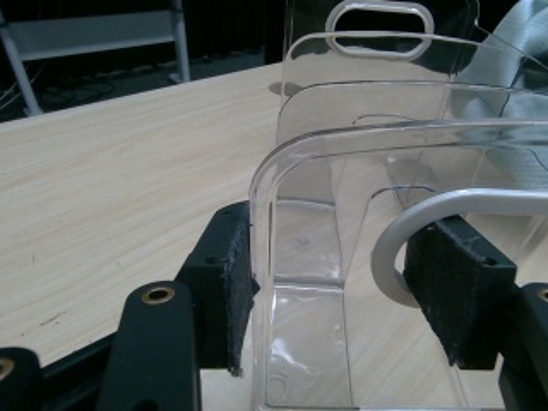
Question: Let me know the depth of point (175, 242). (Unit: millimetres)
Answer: 256 millimetres

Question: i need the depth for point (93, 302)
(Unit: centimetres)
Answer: 21.6 centimetres

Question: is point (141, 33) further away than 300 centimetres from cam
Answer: no

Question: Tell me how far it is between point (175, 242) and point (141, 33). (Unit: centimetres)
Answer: 195.5 centimetres

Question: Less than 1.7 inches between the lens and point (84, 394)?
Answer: no

